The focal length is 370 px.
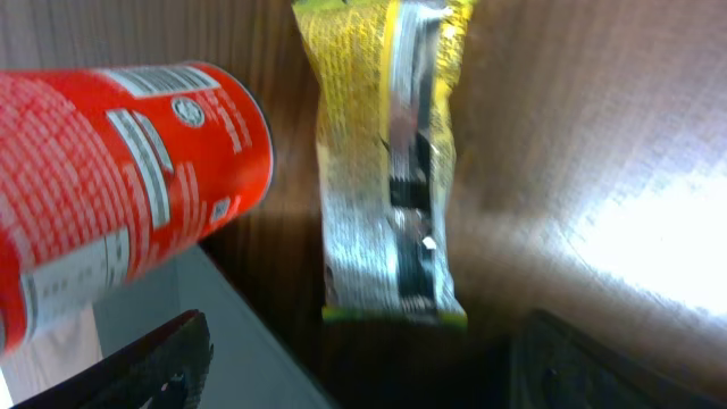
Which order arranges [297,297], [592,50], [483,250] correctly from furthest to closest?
[297,297], [483,250], [592,50]

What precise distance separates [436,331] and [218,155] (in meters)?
0.108

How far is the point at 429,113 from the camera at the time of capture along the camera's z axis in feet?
0.326

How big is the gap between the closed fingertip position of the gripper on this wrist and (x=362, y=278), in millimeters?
38

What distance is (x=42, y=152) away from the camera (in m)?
0.078

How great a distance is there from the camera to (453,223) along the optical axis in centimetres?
13.2

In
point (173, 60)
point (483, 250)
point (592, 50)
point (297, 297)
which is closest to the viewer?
point (592, 50)

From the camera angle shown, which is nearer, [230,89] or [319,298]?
[230,89]

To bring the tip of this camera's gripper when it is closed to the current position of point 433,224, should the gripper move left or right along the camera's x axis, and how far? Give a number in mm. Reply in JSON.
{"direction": "right", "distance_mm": 23}

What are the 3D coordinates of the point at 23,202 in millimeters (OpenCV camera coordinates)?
(-68, 0, 73)

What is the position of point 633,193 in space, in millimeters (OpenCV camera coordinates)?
(81, -3, 108)

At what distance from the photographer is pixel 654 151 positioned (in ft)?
0.337

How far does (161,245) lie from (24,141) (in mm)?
43

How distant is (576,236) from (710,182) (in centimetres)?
3.6

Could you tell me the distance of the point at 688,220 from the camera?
0.106m

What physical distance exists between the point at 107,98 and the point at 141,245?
0.132 ft

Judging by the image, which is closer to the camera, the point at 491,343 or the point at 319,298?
the point at 491,343

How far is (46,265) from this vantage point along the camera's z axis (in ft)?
0.257

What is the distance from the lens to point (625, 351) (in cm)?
12.6

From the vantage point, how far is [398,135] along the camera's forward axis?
0.341 ft

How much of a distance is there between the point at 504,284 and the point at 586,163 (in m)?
0.050

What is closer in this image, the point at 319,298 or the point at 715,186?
the point at 715,186

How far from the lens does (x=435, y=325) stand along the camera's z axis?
5.93 inches

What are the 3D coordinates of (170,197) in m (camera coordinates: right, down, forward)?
(-0.054, -0.002, 0.105)

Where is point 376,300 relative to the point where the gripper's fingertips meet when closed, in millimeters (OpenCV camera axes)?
(6, 1, 40)

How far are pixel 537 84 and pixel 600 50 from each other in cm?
1.7

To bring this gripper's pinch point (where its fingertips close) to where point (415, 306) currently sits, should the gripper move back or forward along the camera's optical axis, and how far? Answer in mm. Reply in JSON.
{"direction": "forward", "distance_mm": 36}
